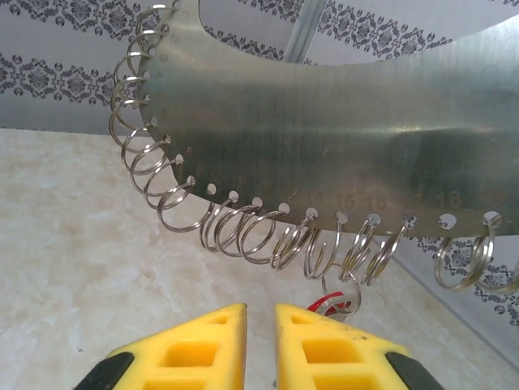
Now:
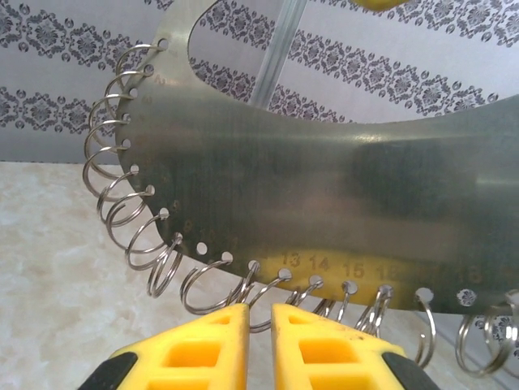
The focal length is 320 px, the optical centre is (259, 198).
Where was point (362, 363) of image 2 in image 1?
on the gripper
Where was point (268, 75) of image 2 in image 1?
[297, 49]
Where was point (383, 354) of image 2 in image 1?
on the gripper
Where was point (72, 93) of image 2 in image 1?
[105, 67]
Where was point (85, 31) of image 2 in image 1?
[116, 4]
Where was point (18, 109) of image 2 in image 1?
[56, 81]
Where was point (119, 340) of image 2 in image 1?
[140, 296]
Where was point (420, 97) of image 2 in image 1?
hidden
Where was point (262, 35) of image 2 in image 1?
[291, 6]
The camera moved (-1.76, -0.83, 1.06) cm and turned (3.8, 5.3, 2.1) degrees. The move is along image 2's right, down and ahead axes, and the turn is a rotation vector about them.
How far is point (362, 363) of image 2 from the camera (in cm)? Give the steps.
In image 1: it moves with the camera, so can't triangulate
Depth ≈ 6.1 cm
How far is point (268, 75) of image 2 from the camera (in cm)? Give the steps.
In image 1: (297, 49)
Lens distortion: small
With the camera's turn undone = (297, 49) rotated by (-3.8, -5.3, -2.1) degrees = (262, 74)
Shift in x = 262 − 268 = -6 px, too small to triangulate
Depth ≈ 81.9 cm
